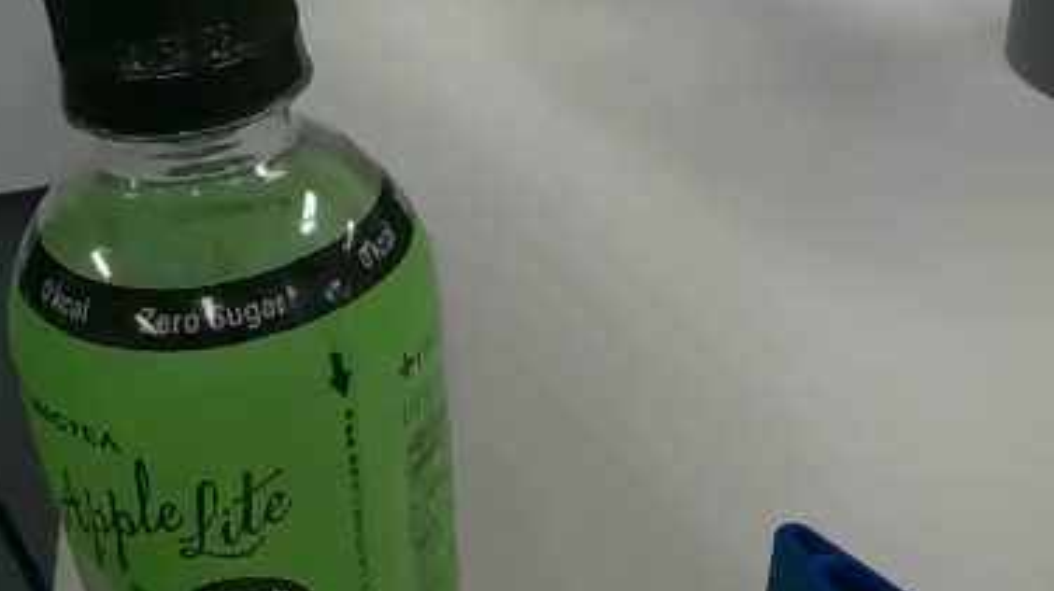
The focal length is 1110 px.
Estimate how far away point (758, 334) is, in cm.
38.1
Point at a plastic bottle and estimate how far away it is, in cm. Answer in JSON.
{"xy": [228, 368], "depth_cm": 13.3}
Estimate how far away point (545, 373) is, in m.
0.369
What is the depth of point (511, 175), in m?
0.483
